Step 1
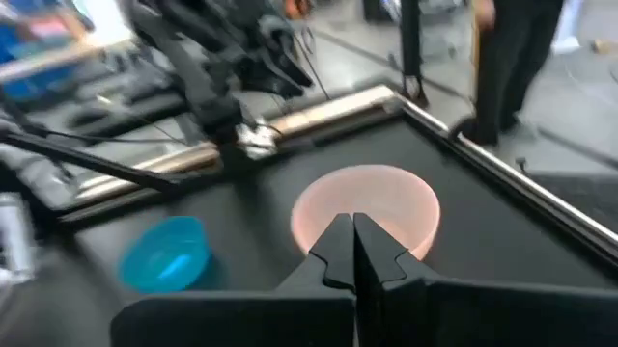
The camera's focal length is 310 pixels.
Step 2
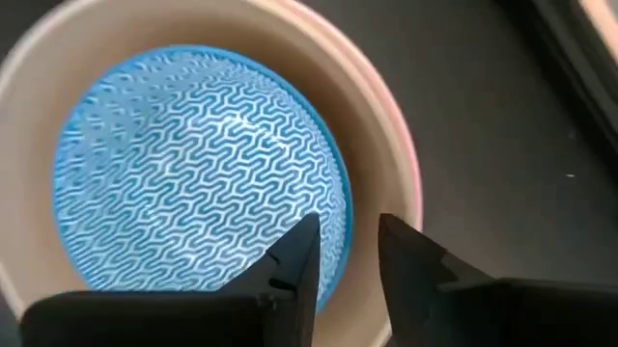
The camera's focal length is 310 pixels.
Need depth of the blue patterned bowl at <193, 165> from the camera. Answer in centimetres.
about 14.5 centimetres
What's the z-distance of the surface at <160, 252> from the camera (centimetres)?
about 14.9 centimetres
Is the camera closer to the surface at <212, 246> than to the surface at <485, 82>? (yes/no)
yes
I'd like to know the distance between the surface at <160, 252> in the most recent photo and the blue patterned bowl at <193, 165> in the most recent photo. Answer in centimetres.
about 4.5 centimetres
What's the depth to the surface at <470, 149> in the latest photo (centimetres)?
about 21.2 centimetres
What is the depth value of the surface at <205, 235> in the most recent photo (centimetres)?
about 14.8 centimetres
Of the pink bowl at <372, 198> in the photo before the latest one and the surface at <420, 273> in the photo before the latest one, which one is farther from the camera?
the pink bowl at <372, 198> in the photo before the latest one
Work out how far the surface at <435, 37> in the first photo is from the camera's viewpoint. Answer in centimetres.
about 313.9 centimetres
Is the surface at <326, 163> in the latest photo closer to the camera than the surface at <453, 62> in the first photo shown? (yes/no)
yes
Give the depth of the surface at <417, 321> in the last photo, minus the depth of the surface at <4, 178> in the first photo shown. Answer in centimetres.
-47.1 centimetres
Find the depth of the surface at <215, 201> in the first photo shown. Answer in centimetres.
about 58.1 centimetres
